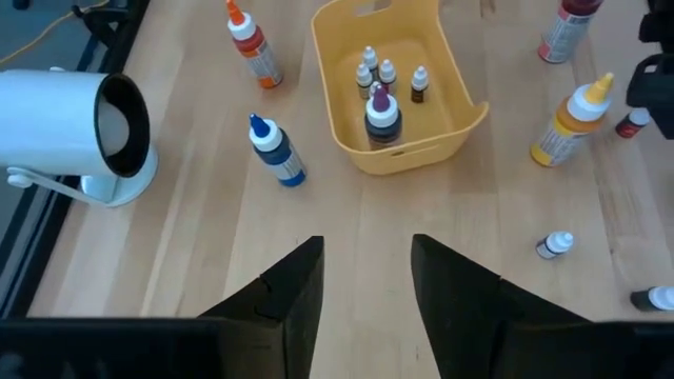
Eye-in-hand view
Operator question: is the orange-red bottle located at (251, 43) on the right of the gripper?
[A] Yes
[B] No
[B]
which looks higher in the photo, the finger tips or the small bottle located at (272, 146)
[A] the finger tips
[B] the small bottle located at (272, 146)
[B]
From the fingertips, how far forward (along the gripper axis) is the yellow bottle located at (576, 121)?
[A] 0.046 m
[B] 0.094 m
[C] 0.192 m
[C]
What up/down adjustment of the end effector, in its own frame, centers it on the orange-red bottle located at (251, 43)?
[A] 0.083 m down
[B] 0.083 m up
[B]
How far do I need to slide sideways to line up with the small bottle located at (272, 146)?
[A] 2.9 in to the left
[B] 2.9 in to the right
[A]
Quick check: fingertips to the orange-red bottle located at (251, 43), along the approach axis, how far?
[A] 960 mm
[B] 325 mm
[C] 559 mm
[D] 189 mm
[B]
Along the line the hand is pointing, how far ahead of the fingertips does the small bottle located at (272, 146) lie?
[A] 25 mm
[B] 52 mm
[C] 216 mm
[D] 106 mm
[C]
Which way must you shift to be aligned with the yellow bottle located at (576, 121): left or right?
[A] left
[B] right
[B]
